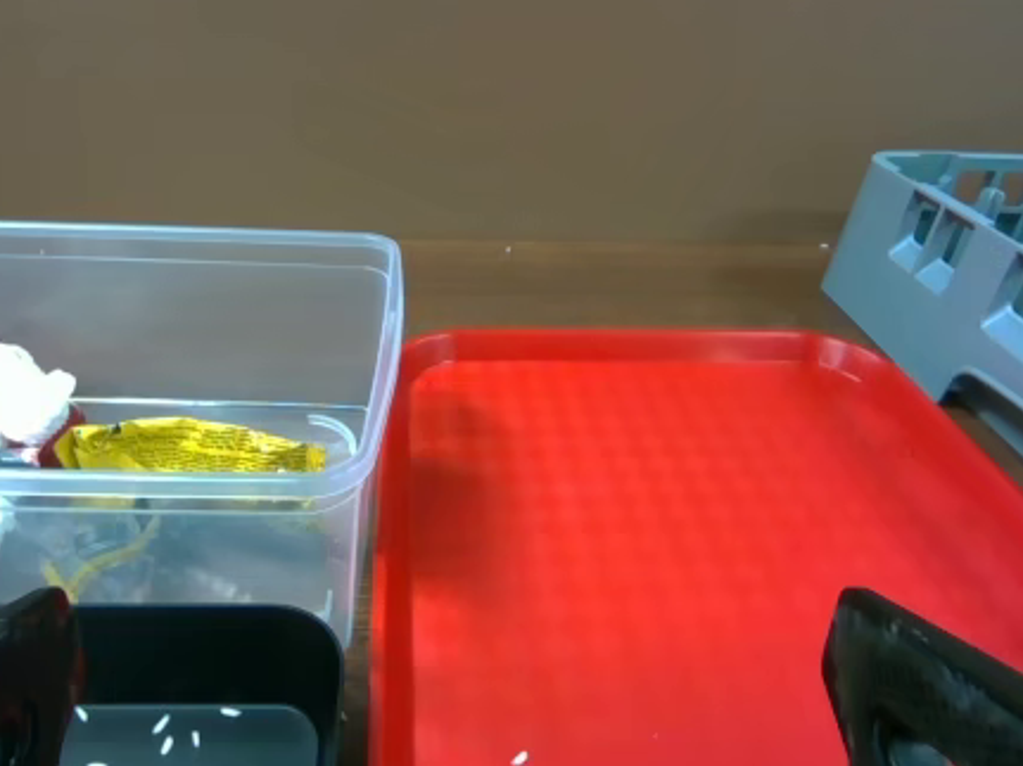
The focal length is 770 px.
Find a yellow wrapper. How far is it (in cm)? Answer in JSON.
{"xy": [150, 444], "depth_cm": 31.8}
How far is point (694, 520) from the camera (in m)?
0.352
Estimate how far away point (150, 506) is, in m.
0.225
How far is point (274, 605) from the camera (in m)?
0.249
